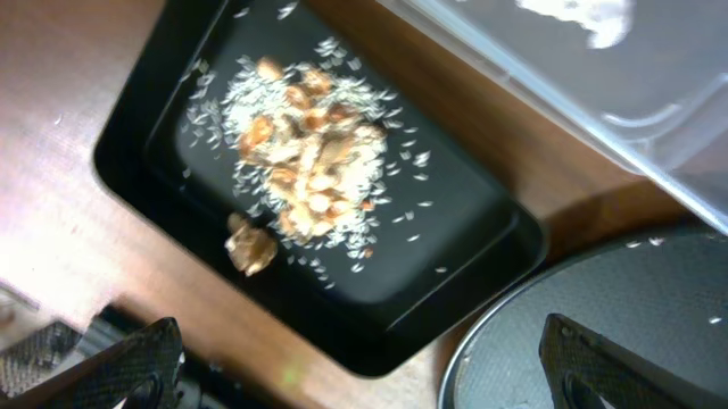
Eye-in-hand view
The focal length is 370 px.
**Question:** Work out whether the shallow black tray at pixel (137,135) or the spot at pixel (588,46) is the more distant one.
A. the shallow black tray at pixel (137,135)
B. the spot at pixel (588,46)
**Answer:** A. the shallow black tray at pixel (137,135)

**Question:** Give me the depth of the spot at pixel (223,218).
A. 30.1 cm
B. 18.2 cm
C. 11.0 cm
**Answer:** A. 30.1 cm

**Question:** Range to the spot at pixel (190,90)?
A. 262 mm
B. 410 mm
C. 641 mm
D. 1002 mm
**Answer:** A. 262 mm

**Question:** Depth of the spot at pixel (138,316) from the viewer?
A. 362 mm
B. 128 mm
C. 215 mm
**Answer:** A. 362 mm

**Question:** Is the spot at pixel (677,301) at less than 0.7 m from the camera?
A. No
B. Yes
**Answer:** B. Yes

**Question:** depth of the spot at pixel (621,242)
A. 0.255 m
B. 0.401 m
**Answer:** A. 0.255 m

